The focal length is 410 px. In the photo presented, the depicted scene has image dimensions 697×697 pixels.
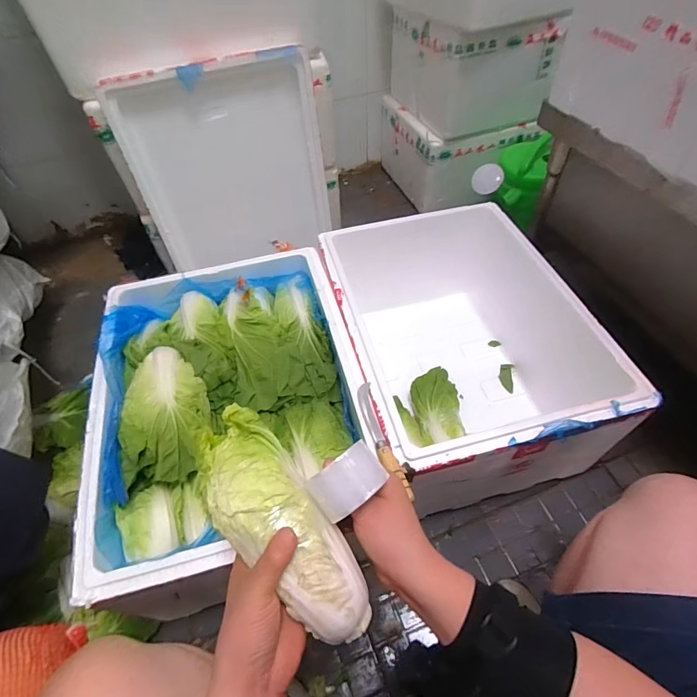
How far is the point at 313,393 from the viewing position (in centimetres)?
78.9

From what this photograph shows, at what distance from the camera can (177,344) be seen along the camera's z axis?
0.779 meters

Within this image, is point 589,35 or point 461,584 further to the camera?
point 589,35

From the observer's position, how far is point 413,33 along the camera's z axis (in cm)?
121.4

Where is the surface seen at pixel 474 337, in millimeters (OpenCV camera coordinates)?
(347, -29, 1122)

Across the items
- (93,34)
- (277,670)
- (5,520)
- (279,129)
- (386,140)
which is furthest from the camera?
(386,140)

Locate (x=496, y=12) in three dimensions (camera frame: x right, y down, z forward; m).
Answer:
(0.365, -0.829, 1.009)

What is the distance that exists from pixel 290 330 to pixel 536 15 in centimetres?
103.5

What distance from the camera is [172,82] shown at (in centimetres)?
84.4

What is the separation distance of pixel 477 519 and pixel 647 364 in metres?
0.481

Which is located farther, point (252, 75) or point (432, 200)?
point (432, 200)

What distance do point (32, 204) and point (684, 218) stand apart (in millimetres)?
1733

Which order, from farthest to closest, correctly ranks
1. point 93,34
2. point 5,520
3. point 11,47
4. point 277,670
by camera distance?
point 11,47 → point 93,34 → point 5,520 → point 277,670

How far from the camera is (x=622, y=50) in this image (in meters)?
0.630

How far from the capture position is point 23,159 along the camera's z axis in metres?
1.267

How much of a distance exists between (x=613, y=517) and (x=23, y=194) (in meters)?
1.734

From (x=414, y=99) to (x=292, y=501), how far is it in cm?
140.1

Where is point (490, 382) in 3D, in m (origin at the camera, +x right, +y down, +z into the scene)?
(0.358, 0.085, 1.033)

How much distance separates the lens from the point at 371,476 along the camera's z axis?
0.355 metres

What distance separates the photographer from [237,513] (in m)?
0.331

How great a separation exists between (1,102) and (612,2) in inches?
59.83

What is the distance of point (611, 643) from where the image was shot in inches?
15.86

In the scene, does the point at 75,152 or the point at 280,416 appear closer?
the point at 280,416
